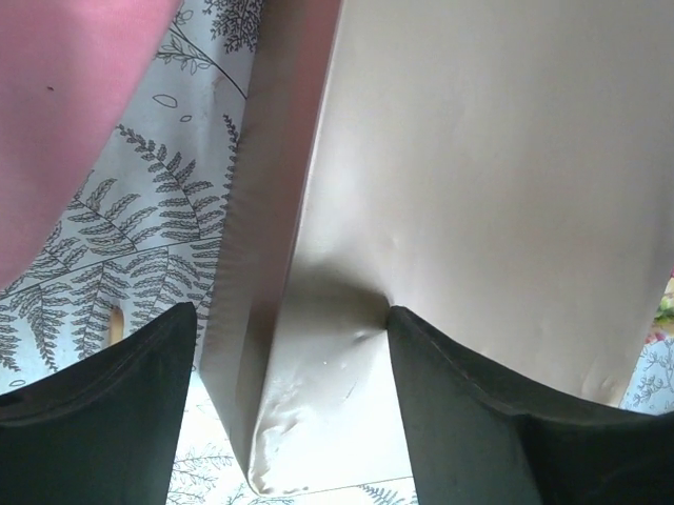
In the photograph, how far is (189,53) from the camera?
0.519 ft

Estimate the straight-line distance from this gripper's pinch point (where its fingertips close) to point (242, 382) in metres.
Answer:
0.03

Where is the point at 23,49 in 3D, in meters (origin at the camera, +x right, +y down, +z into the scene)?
(-0.072, -0.047, 0.099)

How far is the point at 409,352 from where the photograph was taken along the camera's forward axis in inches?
4.80

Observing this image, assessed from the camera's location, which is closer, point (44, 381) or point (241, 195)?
point (44, 381)

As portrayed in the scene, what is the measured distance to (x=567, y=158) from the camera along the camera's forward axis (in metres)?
0.17

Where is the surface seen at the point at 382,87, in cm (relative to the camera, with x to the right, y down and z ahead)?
(1.3, -4.7, 13.0)

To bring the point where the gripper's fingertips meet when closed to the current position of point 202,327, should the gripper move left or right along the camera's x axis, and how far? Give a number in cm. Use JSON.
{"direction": "left", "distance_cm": 4.3}

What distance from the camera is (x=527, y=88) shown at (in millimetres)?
154

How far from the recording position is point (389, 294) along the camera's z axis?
15.1cm

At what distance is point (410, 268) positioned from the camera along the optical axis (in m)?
0.15

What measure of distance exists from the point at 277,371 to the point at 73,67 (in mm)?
103

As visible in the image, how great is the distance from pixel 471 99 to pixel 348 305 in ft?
0.25

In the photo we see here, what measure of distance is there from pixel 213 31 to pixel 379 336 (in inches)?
4.85

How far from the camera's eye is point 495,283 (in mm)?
175

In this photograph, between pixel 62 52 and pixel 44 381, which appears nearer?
pixel 44 381

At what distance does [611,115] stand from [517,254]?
62 millimetres

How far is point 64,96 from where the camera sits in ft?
0.36

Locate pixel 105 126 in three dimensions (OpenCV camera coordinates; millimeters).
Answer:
(-68, -37, 127)

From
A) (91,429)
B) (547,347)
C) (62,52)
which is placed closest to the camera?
(91,429)

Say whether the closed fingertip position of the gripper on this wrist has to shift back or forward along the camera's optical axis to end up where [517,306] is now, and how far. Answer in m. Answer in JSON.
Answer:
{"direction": "forward", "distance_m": 0.036}

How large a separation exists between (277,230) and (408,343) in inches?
2.01

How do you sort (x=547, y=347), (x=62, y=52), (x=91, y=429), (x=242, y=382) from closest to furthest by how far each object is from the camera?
(x=91, y=429) → (x=62, y=52) → (x=242, y=382) → (x=547, y=347)

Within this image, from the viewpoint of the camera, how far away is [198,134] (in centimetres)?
16.7

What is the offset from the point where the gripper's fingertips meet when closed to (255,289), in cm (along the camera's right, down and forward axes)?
(-1.3, -0.8, 0.0)

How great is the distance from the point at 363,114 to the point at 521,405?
0.285 ft

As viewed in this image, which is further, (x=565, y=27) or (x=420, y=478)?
(x=565, y=27)
